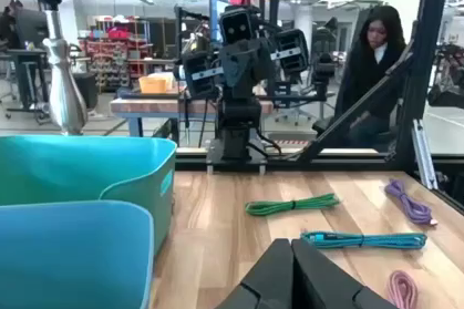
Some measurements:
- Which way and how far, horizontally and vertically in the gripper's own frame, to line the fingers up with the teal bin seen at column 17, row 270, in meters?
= left 0.210, then down 0.100
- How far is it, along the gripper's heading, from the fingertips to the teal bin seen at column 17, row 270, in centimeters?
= 16.0
